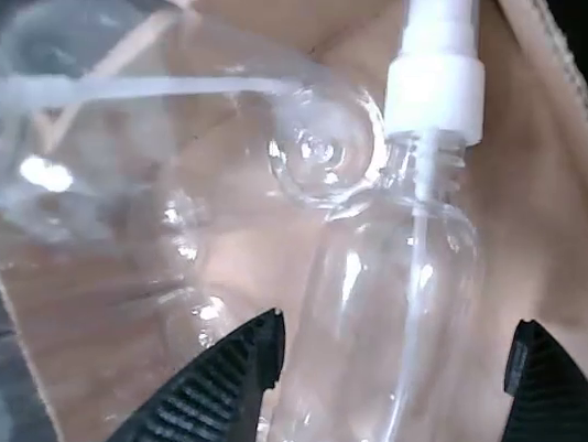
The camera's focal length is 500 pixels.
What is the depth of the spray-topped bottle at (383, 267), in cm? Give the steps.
Physical size ≈ 4.9 cm
Edge pixels: (319, 251), (471, 290)
Apparent size = √((471 − 319)² + (290 − 251)²) = 157 px
Depth = focal length × physical size ÷ apparent size = 500 × 4.9 ÷ 157 = 15.6 cm
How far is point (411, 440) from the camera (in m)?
0.16
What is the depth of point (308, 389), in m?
0.17
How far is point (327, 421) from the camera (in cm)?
16.9
